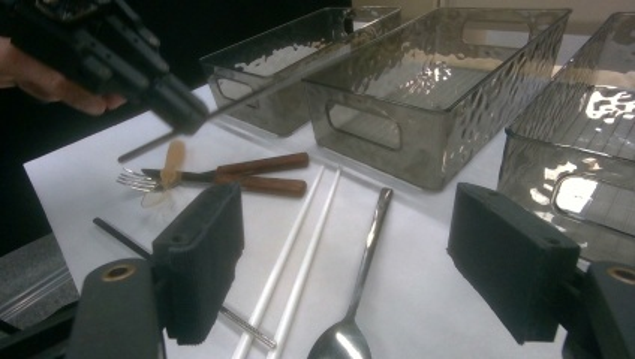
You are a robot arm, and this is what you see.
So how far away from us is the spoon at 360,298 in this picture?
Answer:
19.9 centimeters.
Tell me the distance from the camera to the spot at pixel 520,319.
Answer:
7.3 centimeters.
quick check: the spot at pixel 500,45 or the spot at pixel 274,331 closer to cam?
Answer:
The spot at pixel 274,331.
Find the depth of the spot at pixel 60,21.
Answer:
19.0 centimeters.
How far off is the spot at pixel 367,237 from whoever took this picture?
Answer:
24.2 centimeters.
